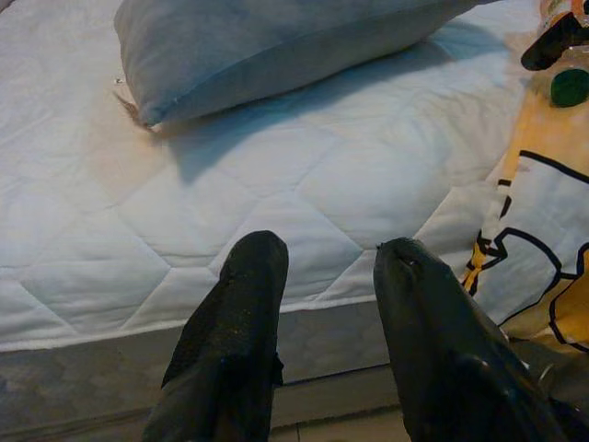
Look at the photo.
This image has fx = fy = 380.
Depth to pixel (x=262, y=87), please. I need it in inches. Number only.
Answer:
15.8
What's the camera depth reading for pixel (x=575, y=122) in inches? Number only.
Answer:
13.6
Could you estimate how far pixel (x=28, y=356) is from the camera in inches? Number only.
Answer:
15.8
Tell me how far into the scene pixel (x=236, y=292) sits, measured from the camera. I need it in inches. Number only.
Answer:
2.8
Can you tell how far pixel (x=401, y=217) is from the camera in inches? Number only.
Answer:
14.5
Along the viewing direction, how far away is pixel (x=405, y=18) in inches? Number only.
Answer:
15.7
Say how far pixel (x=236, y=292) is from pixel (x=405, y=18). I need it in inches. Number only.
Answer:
16.5
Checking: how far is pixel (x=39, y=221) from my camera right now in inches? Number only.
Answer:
15.7
